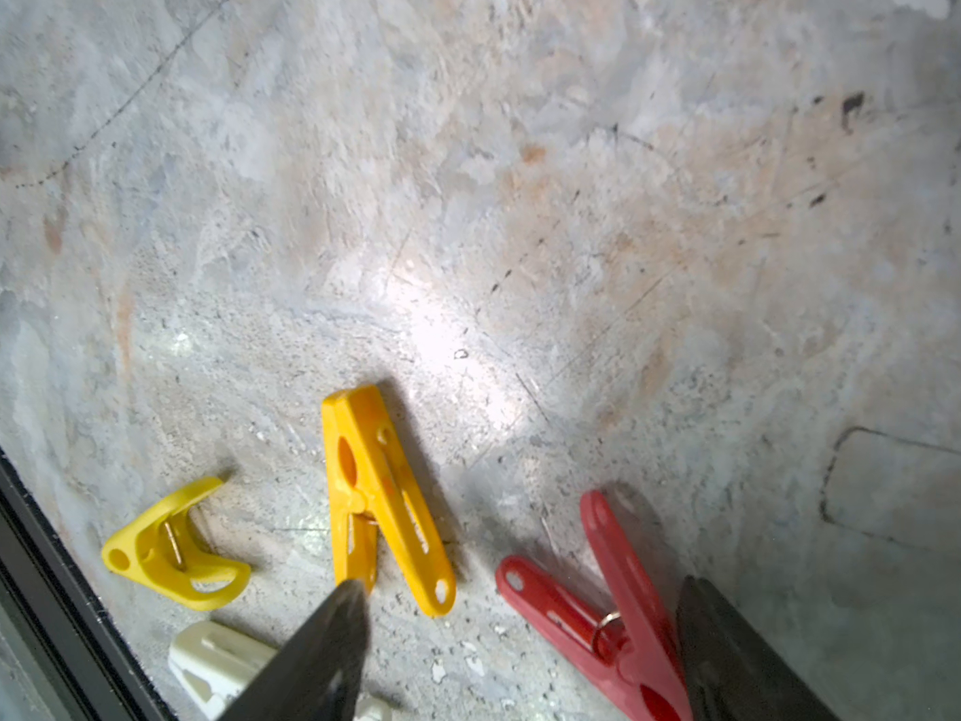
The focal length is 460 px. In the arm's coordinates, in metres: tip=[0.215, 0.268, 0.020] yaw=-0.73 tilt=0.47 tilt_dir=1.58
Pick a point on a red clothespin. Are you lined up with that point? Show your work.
Red clothespin: at (625, 655)
Going straight down, the gripper lands at: (533, 568)
Gap right in the image: about 0.022 m
Gap up in the image: about -0.013 m
Image right, in the arm's axes = (cos(yaw), sin(yaw)) = (cos(-0.73), sin(-0.73)) = (0.745, -0.667)
Image up, in the arm's axes = (-sin(yaw), cos(yaw)) = (0.667, 0.745)
Move = gap right * image right + gap up * image up = 0.022 * (0.745, -0.667) + (-0.013) * (0.667, 0.745) = (0.008, -0.024) m
Target = tip + move = (0.215, 0.268) + (0.008, -0.024) = (0.223, 0.244) m
Length of the move = sqrt(0.008^2 + (-0.024)^2) = 0.025 m
Lined up (within 0.02 m)? 0.025 >= 0.02, so no
